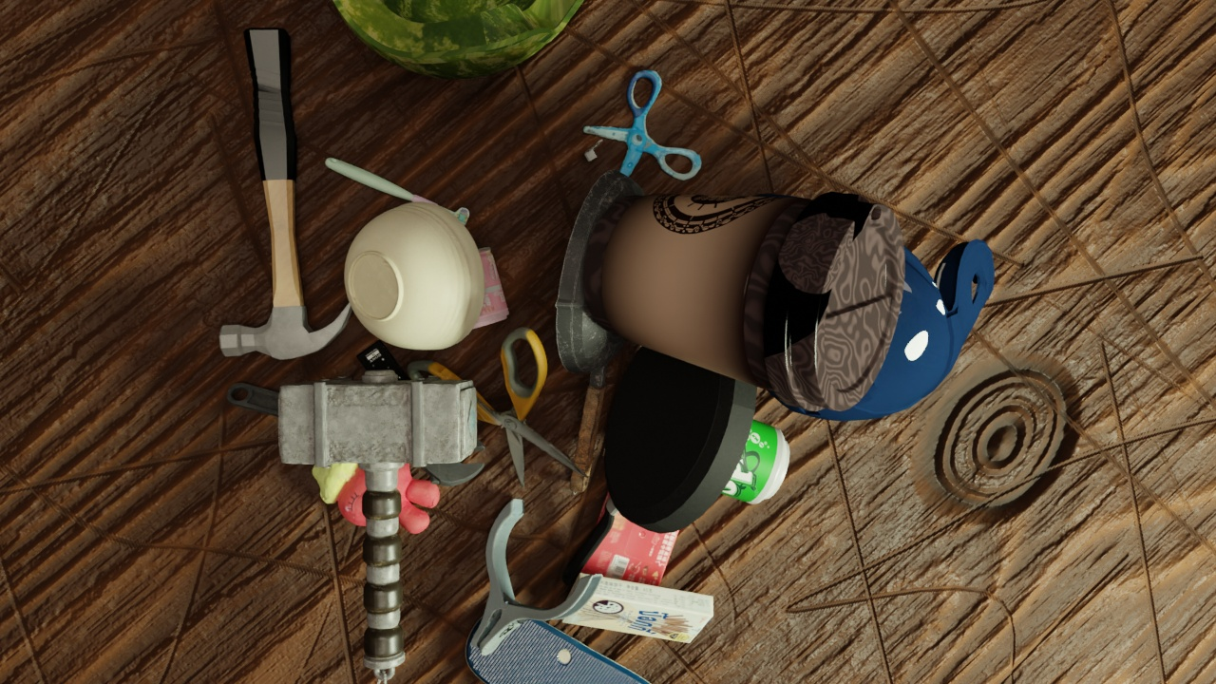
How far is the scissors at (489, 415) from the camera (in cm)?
88.7
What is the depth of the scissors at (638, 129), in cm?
94.4
